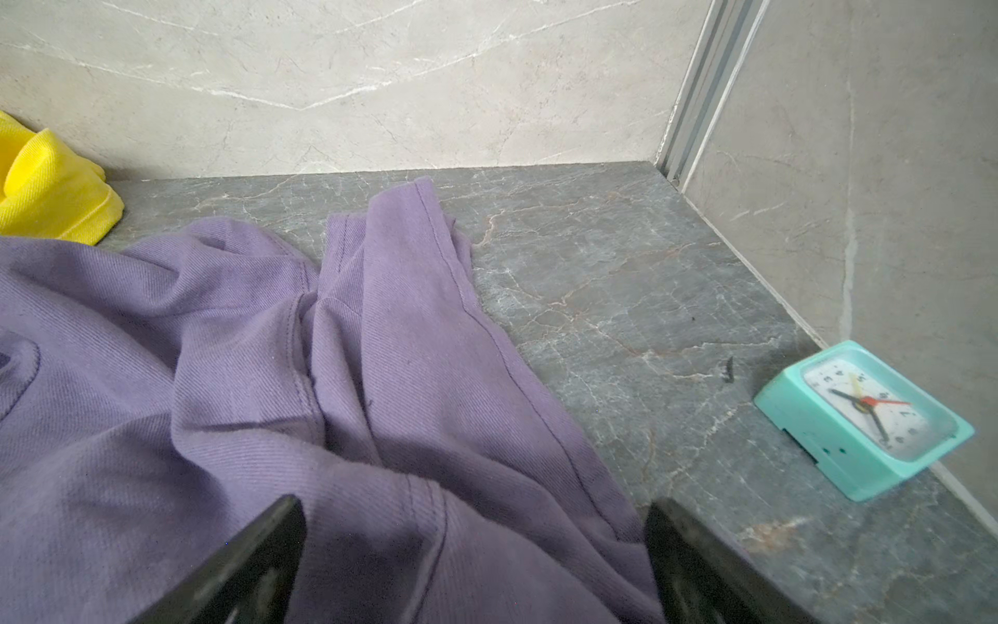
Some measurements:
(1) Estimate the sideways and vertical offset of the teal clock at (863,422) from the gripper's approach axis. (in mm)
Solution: right: 186 millimeters, then down: 33 millimeters
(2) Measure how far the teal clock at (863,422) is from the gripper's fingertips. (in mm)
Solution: 201 millimeters
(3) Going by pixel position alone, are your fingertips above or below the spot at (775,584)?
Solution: above
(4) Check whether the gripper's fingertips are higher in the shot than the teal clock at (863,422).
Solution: no
